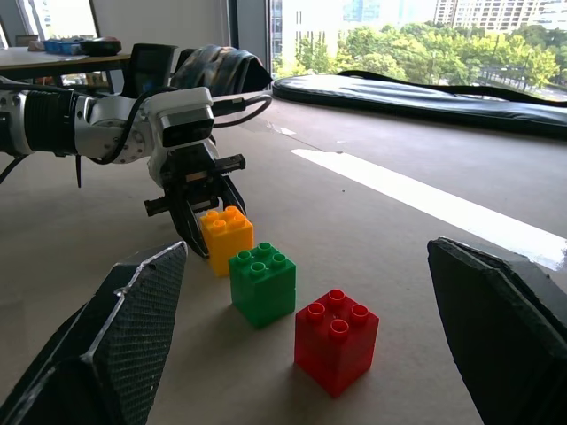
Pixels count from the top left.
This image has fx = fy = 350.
Is distance camera to pixel (459,349) smaller than 5.2 cm?
=> No
Is distance camera to pixel (135,104) smaller than 10 cm?
=> No
Is distance camera to pixel (200,170) smaller than 13 cm?
=> No
Is distance camera to pixel (402,361) smaller than 10 cm?
=> No
Is distance camera to pixel (203,150) smaller than 14 cm?
=> No
Is distance camera to pixel (269,135) smaller than 100 cm?
=> Yes
